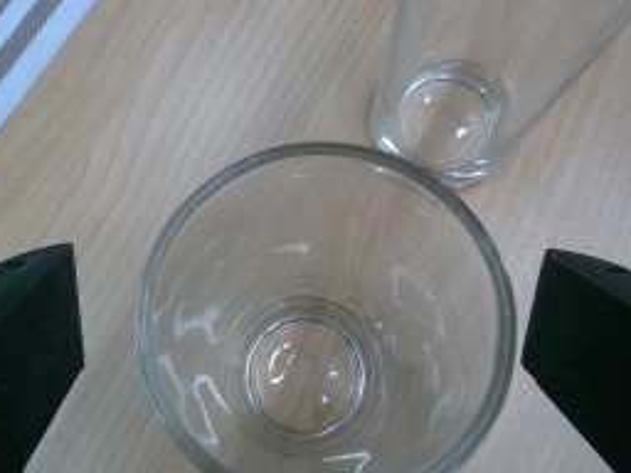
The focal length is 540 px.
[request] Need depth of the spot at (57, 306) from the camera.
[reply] About 8.4 cm.
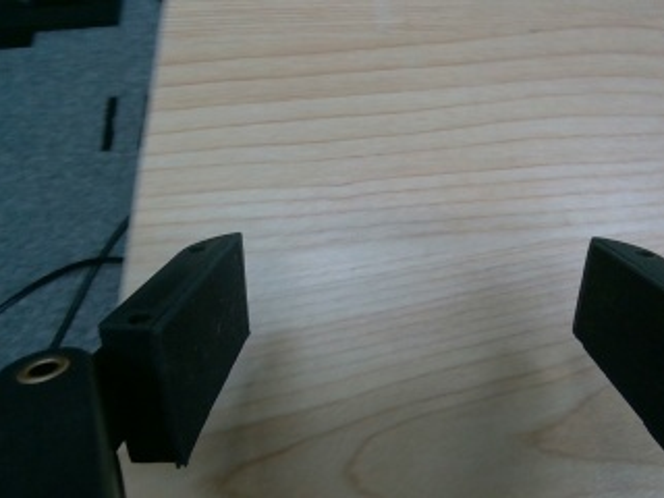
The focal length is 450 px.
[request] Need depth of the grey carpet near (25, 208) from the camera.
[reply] About 86.0 cm.
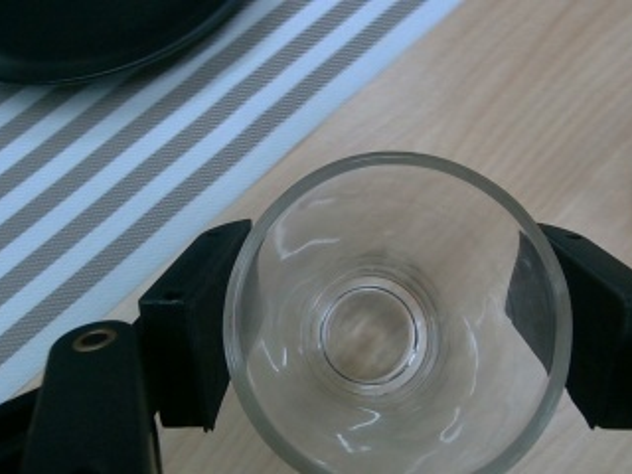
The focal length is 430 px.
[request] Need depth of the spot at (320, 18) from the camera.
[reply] About 23.9 cm.
